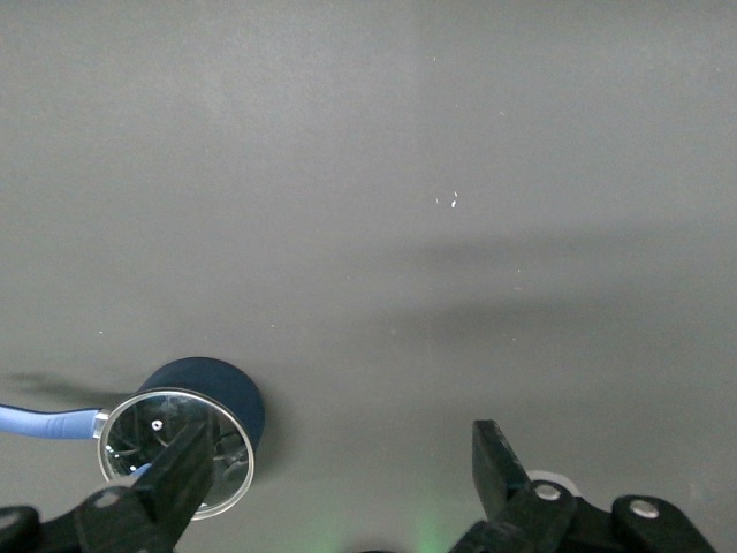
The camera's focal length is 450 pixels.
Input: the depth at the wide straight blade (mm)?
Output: I can't tell, because I don't see any wide straight blade.
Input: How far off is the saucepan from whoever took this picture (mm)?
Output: Close to 502mm.
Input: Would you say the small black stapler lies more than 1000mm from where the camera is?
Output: I don't see a small black stapler.
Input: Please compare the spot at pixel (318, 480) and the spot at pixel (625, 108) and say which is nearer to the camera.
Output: Closer: the spot at pixel (625, 108)
